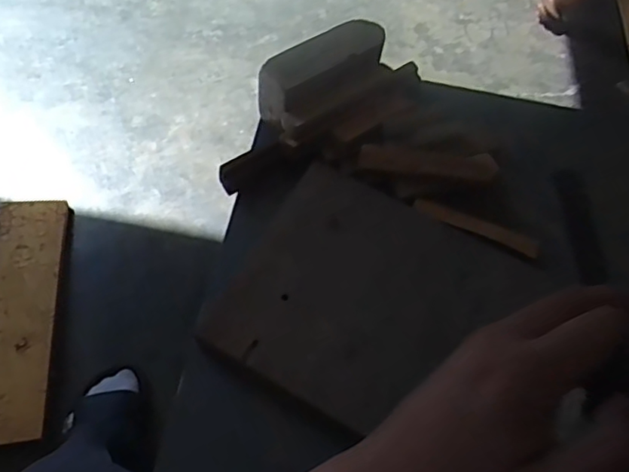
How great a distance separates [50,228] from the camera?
0.95m

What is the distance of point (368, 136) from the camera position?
444 millimetres

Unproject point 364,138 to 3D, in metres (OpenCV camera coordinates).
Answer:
(0.038, -0.073, 0.442)

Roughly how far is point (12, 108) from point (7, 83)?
5.4 cm

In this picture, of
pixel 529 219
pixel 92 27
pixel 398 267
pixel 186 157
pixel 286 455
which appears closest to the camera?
pixel 286 455

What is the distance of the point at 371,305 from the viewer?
0.38 meters

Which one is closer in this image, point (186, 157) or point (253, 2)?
point (186, 157)

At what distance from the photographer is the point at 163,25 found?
48.81 inches

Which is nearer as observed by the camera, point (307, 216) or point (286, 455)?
point (286, 455)

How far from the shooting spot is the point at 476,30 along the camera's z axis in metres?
1.35

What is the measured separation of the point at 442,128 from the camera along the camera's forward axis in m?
0.46

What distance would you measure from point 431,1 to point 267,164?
3.779 feet

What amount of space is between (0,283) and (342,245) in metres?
0.71

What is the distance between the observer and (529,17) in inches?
53.61

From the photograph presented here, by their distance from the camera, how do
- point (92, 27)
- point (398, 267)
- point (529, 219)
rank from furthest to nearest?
point (92, 27) → point (529, 219) → point (398, 267)

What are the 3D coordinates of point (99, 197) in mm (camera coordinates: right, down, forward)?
(-384, -69, 1035)

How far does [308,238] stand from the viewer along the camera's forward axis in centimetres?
39.7

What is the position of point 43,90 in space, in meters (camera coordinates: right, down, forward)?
(-0.539, -0.290, 1.146)

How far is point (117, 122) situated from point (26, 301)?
40.8 cm

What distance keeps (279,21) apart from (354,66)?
95.7cm

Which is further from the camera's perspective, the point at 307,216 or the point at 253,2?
the point at 253,2

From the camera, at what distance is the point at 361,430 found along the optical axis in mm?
340

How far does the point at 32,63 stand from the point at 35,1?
0.19 meters
